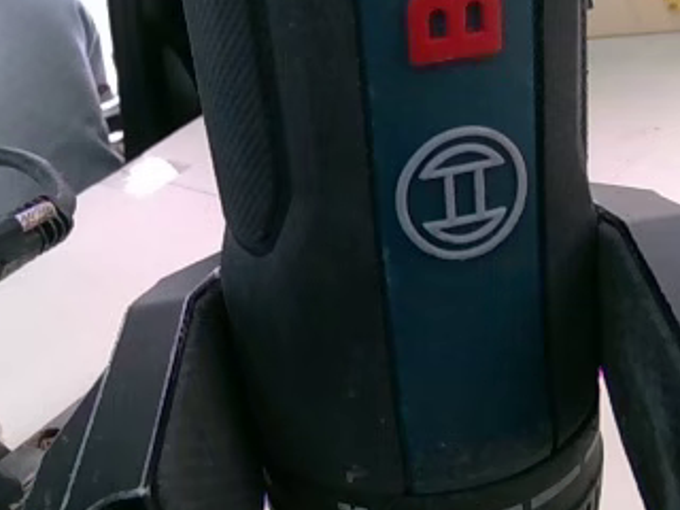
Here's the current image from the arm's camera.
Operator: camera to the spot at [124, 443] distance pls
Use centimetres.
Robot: 6.4 centimetres.
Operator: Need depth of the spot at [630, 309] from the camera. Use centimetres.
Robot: Looks like 7.3 centimetres.
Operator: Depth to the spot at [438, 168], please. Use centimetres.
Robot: I'd say 6.8 centimetres.
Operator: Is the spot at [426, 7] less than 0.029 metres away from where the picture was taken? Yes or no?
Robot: no
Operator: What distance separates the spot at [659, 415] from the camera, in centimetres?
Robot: 6.8 centimetres or so.
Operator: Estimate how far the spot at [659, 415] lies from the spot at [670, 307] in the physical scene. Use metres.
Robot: 0.009 metres
